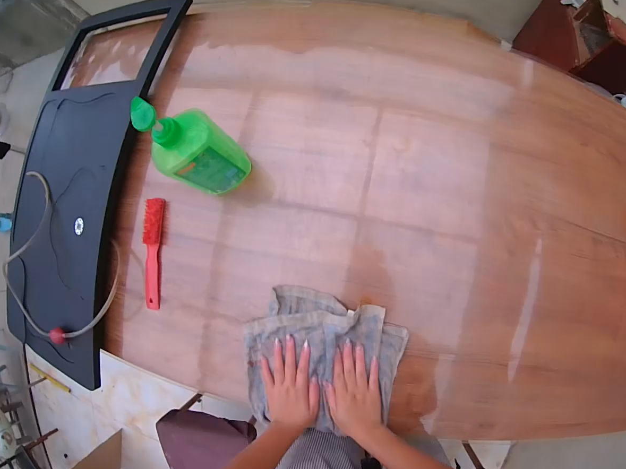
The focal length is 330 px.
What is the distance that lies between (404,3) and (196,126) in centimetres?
146.2

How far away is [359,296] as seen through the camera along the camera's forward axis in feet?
1.749

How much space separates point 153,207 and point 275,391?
0.405 metres

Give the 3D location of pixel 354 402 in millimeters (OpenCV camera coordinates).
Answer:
(63, 281, 493)

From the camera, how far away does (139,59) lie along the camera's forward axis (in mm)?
571

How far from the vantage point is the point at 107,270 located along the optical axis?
609 mm

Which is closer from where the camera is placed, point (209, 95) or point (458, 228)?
point (458, 228)

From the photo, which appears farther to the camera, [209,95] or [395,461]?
[209,95]

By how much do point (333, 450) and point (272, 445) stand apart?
143 millimetres

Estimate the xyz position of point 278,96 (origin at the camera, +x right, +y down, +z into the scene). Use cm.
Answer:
(-7.2, -26.1, 57.7)

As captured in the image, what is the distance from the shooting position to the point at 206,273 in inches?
22.47

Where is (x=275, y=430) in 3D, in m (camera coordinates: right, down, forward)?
(-0.068, 0.299, 0.438)

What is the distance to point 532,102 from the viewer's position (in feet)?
1.665

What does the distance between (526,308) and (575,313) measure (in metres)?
0.125

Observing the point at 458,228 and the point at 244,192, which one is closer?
the point at 458,228

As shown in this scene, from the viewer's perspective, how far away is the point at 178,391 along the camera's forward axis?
4.873 ft

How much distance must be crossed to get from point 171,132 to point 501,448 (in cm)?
170.6

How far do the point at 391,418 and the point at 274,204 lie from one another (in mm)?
437

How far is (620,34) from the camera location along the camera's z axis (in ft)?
1.367

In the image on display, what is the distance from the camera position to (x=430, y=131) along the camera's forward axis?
532 mm

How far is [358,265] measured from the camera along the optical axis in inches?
21.23
